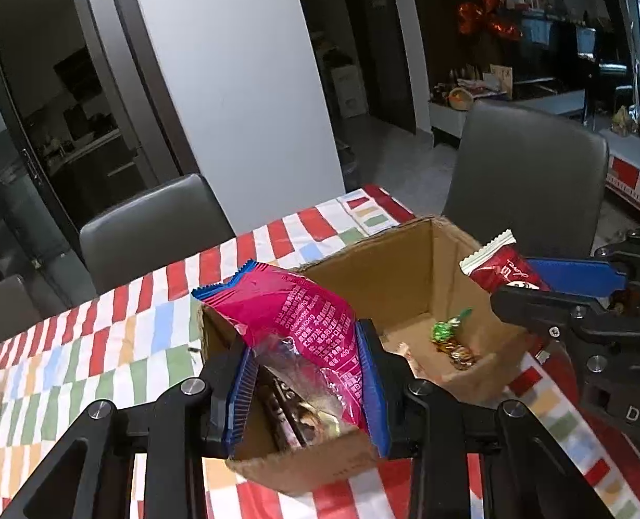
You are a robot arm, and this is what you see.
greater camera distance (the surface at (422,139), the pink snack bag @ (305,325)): surface at (422,139)
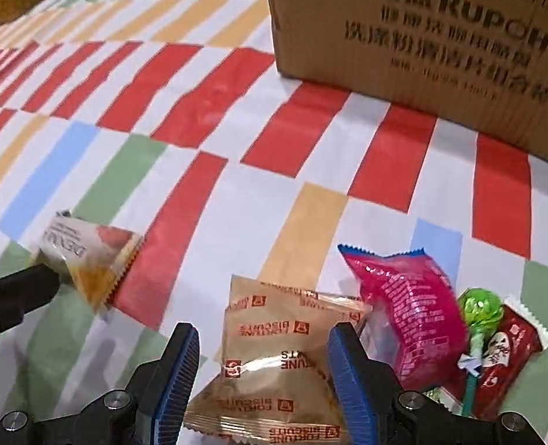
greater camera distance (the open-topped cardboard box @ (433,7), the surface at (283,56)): surface at (283,56)
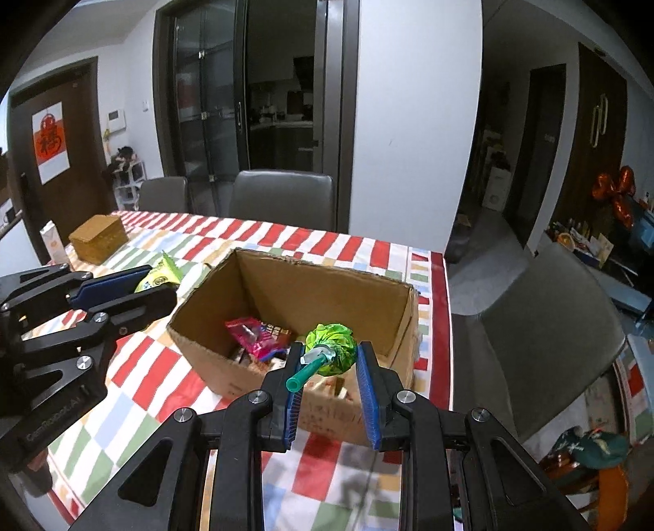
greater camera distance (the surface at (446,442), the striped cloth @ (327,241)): striped cloth @ (327,241)
